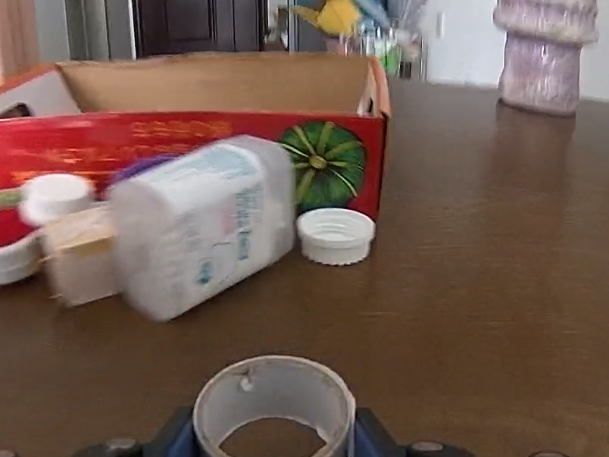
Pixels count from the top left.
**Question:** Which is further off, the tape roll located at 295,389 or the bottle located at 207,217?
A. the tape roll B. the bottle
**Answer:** B

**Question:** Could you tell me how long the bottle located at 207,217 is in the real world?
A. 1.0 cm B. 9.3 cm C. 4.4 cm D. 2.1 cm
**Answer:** B

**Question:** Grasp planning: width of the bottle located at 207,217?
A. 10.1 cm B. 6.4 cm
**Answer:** B

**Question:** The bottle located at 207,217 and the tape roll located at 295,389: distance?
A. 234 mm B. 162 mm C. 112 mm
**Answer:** C

